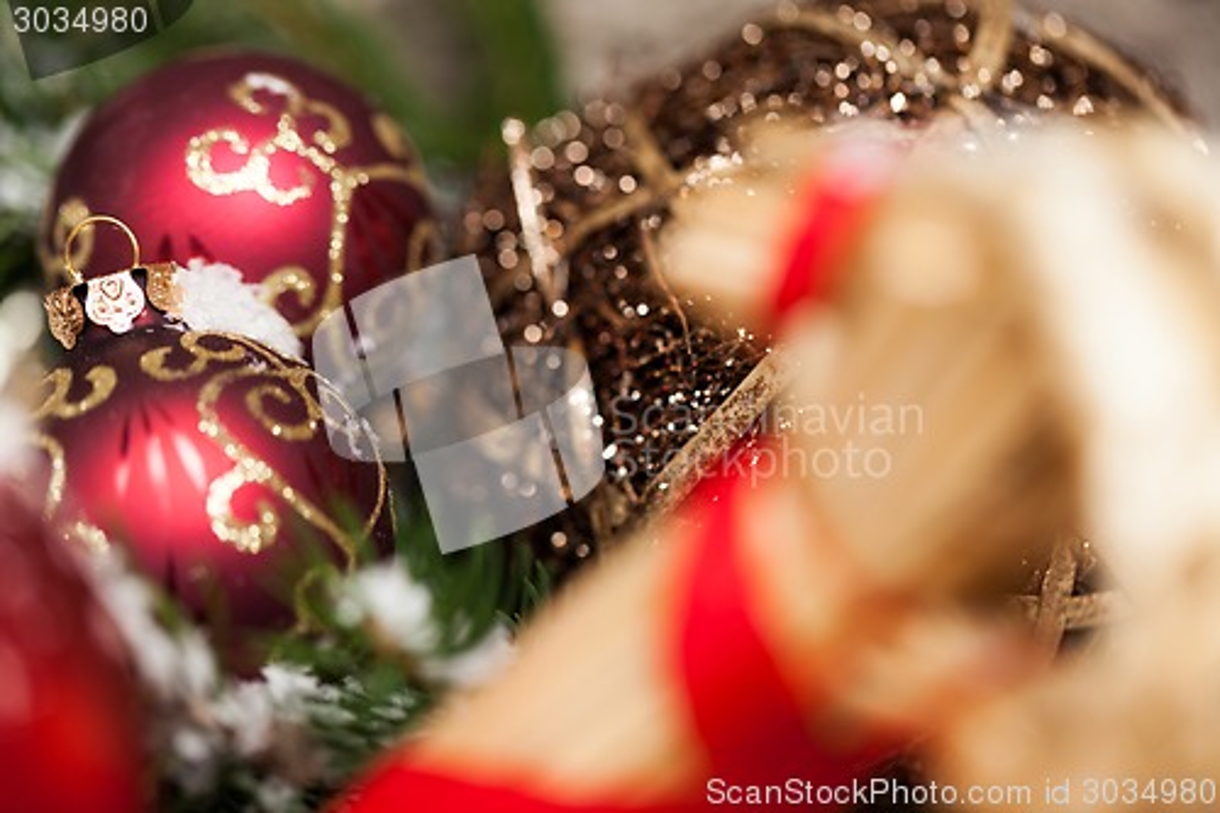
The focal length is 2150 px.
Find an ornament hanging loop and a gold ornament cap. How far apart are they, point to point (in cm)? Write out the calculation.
Ornament hanging loop: at (93, 223), depth ~ 34.1 cm
Gold ornament cap: at (111, 291), depth ~ 32.2 cm
Difference across the image ~ 1.4 cm
Depth difference = 34.1 - 32.2 = 1.9 cm
Total distance = sqrt(difference across the image**2 + depth difference**2) = sqrt(1.4**2 + 1.9**2) = 2.4 cm
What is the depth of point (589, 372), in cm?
33.8
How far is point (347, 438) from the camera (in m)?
0.32
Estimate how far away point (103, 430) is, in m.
0.31
